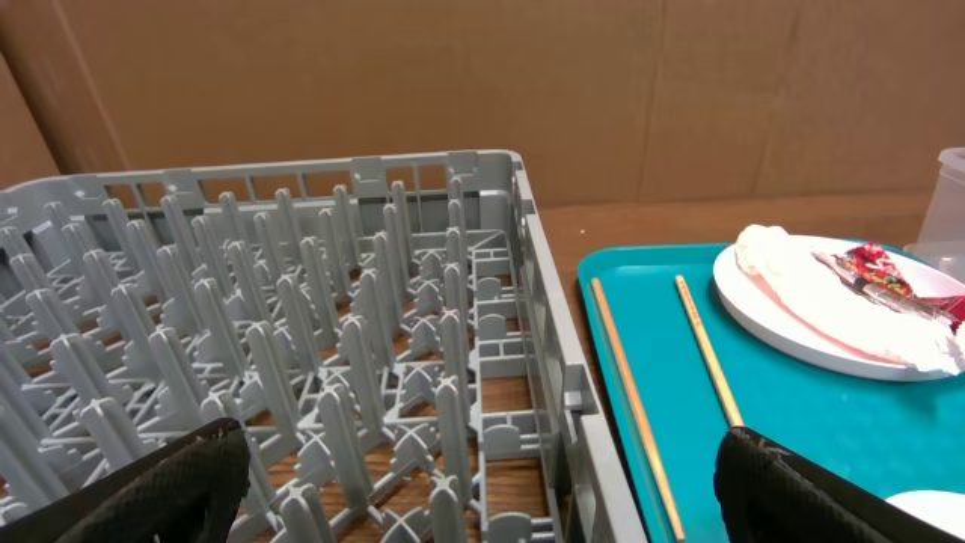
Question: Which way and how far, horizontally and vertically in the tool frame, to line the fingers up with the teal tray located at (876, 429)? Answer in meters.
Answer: Right 0.238 meters, then down 0.142 meters.

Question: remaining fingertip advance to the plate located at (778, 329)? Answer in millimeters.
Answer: 225 millimeters.

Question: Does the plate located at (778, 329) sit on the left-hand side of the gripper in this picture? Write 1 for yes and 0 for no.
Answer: 0

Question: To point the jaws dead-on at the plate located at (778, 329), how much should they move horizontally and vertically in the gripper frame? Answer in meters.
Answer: Right 0.212 meters, then down 0.118 meters.

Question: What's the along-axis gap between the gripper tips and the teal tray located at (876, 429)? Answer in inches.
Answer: 6.0 inches.

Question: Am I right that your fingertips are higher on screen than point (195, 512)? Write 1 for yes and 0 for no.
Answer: 1.

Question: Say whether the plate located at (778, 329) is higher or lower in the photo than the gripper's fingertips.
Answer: Higher.

